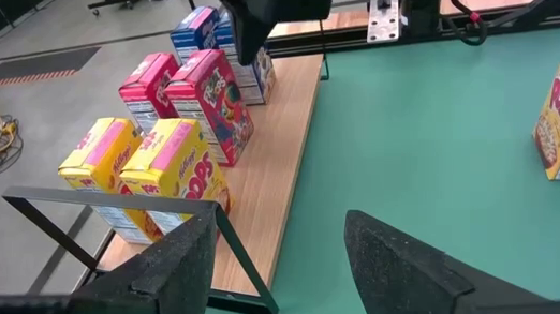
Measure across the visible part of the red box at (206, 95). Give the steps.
True size ~ 13.2 cm
Edge pixels: (188, 59), (238, 159)
Size in pixels = sqrt((238 - 188)**2 + (159 - 59)**2) = 112 px
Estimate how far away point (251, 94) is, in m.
0.490
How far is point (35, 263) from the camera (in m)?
1.644
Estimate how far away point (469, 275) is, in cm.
6.5
